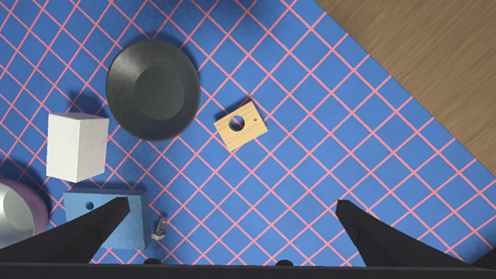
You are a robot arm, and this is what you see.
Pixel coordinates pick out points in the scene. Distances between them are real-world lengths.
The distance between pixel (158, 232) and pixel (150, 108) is 20.5 cm.
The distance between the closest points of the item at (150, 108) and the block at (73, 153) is 2.6 cm.
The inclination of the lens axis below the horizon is 80 degrees.
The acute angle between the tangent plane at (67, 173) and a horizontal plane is 0 degrees.
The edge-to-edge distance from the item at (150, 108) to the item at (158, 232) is 13.1 cm.
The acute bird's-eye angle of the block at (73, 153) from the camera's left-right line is 79 degrees.
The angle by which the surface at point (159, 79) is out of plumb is 90 degrees.
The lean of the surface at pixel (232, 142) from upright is 90 degrees.
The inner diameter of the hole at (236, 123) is 2.4 cm.
